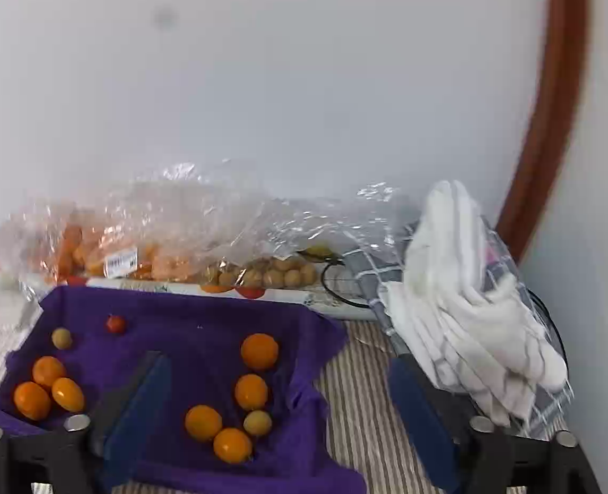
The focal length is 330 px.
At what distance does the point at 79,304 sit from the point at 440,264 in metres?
0.434

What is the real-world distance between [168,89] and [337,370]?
0.408 meters

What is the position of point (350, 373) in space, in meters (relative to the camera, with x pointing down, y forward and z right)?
(0.137, 0.336, 0.052)

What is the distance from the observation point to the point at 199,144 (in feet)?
1.384

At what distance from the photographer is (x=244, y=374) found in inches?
12.27

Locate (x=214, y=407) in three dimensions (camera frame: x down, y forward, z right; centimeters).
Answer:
(15.4, 27.9, -8.4)

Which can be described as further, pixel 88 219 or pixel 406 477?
pixel 88 219

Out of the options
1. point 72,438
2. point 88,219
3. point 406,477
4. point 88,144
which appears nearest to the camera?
point 72,438

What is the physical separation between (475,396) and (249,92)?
17.17 inches

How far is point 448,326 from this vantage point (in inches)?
11.84

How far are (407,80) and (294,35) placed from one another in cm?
16.1

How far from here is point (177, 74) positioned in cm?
36.1

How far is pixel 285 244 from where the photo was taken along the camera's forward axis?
390 millimetres

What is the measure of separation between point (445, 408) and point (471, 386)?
24.0 cm

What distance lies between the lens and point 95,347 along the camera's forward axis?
0.314 metres

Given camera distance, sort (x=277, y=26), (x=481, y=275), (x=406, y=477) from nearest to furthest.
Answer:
(x=406, y=477) → (x=481, y=275) → (x=277, y=26)

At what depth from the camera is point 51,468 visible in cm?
4.2

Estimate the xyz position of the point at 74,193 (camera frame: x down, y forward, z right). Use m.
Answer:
(-0.096, 0.437, -0.374)

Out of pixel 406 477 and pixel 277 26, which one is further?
pixel 277 26

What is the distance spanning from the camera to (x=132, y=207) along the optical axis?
0.422 m

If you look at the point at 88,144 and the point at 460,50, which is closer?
the point at 460,50

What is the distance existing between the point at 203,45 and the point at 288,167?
20.7cm

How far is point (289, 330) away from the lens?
1.141 ft
